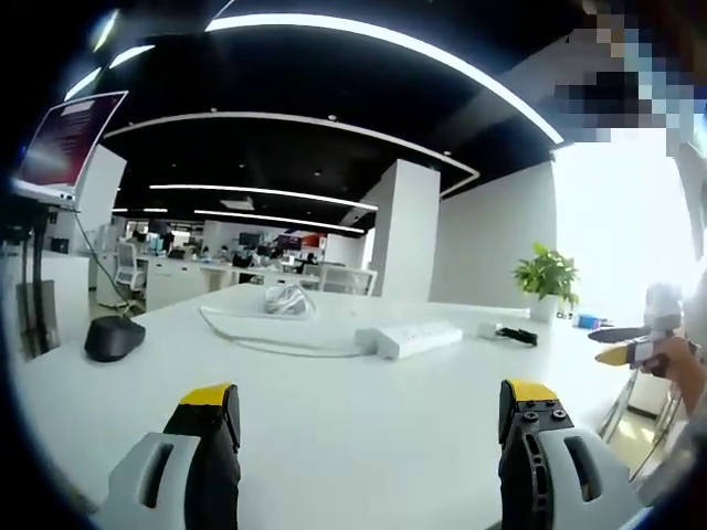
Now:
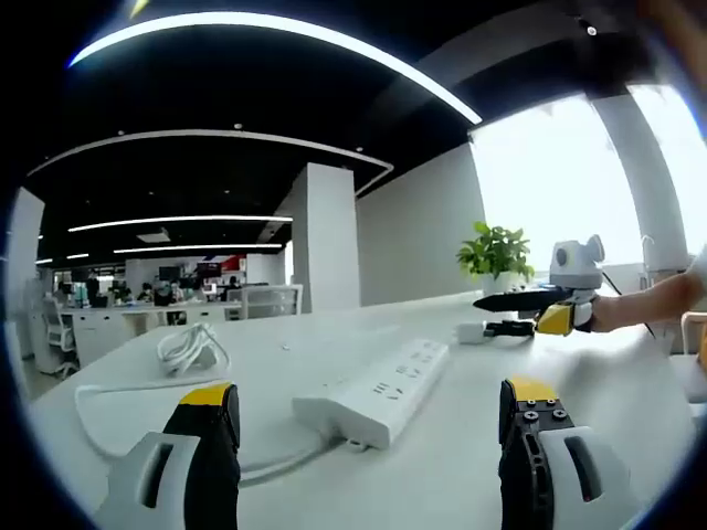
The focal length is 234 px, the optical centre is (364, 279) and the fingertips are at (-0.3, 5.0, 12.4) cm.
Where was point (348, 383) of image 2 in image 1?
[389, 326]
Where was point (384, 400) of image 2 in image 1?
[403, 335]
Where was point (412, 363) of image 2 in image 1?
[429, 329]
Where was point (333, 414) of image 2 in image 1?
[376, 337]
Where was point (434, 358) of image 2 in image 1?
[446, 331]
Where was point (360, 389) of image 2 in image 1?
[393, 329]
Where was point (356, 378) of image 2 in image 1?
[393, 326]
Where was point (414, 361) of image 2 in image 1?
[431, 329]
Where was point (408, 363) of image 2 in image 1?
[426, 329]
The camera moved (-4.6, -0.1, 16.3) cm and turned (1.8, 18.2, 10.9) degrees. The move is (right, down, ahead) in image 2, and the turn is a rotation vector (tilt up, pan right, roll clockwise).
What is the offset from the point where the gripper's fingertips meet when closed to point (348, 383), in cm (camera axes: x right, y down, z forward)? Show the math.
Match in image 1: (389, 326)
Lens distortion: too large to triangulate
Depth by eye: about 18.9 cm
Right of the camera: about -1.4 cm
Down from the camera: about 9.1 cm
Offset = (right, down, depth) - fingertips = (-1.4, 9.1, 18.9) - (-0.3, 5.0, 12.4) = (-1.1, 4.1, 6.5) cm
Between the fingers? no
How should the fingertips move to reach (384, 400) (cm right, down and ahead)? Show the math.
Match in image 1: (403, 335)
Lens distortion: too large to triangulate
Depth by eye: about 16.0 cm
Right of the camera: about 1.5 cm
Down from the camera: about 9.1 cm
Offset = (right, down, depth) - fingertips = (1.5, 9.1, 16.0) - (-0.3, 5.0, 12.4) = (1.8, 4.1, 3.6) cm
Between the fingers? no
